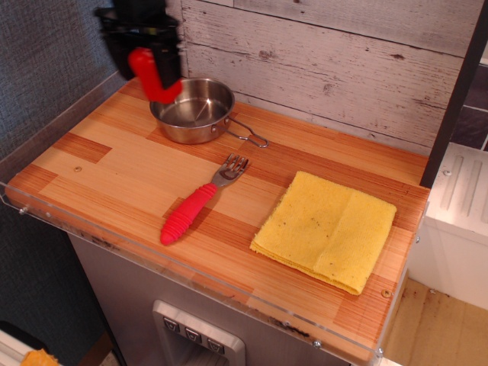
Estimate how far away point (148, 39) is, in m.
0.433
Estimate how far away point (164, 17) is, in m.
0.420
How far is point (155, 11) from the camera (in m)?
0.433
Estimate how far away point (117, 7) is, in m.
0.418
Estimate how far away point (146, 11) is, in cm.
42.3
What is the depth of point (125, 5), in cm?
41.1
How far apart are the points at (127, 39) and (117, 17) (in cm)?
2.6
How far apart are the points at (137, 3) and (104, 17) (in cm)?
4.9
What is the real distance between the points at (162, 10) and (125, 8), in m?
0.037
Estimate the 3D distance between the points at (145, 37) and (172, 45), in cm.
3.6
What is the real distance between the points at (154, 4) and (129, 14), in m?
0.028
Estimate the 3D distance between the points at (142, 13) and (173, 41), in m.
0.038
